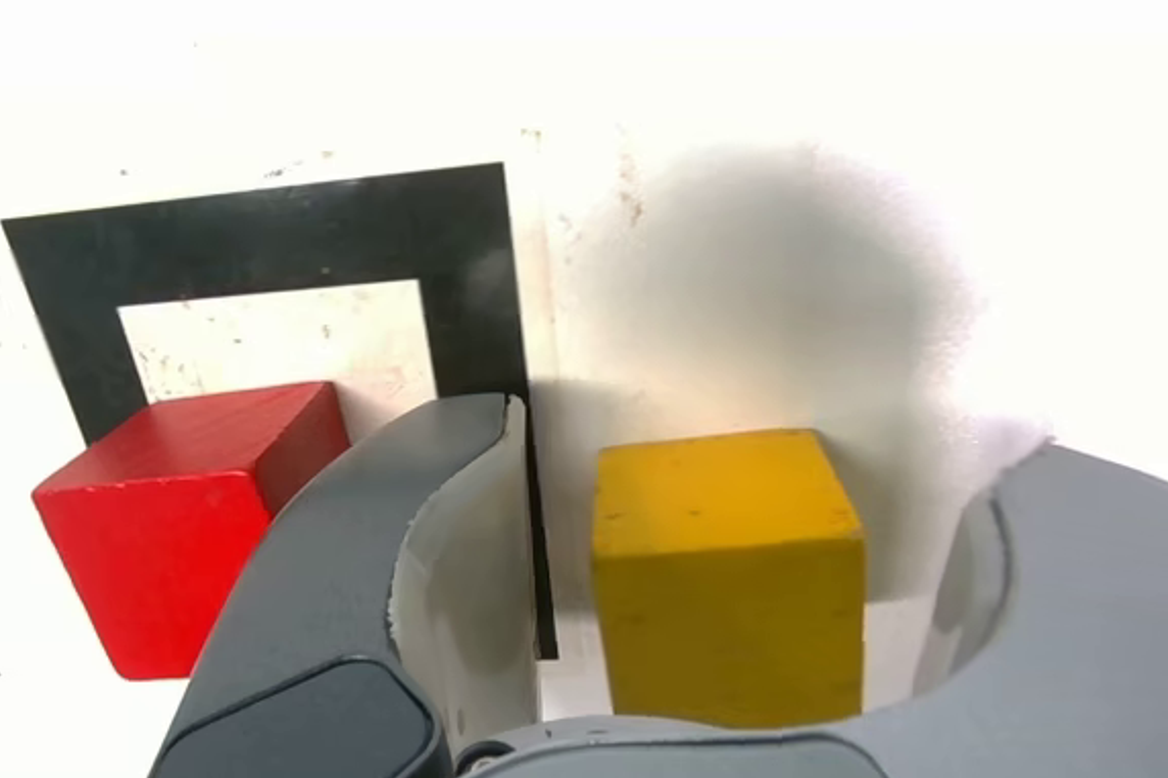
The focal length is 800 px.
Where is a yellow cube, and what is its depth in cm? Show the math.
Pixel: (727, 576)
Endpoints: (593, 578), (864, 578)
Size in the image = 864 - 593 = 271 px
True size ≈ 4.0 cm
Distance from the camera = focal length × true size / size in the image = 800 × 4.0 / 271 = 11.8 cm
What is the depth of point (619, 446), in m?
0.154
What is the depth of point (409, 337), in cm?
15.0
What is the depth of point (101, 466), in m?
0.133
